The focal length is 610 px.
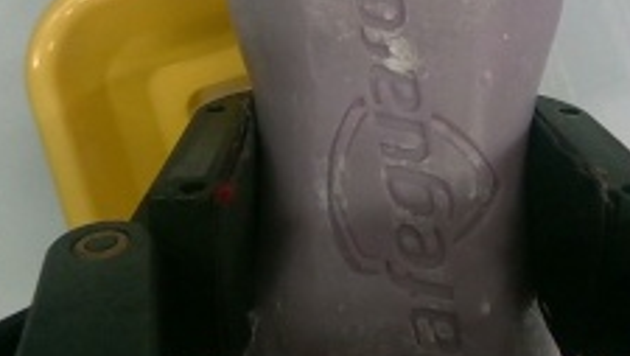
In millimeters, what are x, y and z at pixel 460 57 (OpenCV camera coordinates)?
(18, -15, 72)

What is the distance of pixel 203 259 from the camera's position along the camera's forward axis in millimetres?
68

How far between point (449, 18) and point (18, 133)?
123 mm

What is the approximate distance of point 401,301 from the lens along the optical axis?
7.3cm

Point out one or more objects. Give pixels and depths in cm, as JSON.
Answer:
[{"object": "purple soap bar", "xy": [396, 180], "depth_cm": 7.3}, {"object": "yellow soap dish", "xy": [102, 85], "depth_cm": 13.2}]

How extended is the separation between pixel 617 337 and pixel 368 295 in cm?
2.9

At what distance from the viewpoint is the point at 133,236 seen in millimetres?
68

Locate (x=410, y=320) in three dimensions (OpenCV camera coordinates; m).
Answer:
(0.011, 0.017, 0.073)

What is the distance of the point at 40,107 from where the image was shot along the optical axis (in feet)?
0.38

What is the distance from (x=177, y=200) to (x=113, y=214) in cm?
6.2

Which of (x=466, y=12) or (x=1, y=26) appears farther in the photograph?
(x=1, y=26)

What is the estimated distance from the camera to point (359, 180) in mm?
73

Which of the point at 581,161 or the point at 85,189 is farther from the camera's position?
the point at 85,189

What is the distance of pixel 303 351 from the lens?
7.5 cm

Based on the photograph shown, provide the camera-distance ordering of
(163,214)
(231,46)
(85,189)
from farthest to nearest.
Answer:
1. (231,46)
2. (85,189)
3. (163,214)

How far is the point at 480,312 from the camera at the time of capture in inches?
2.91

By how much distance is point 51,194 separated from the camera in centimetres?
15.5

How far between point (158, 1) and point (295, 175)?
6.6cm
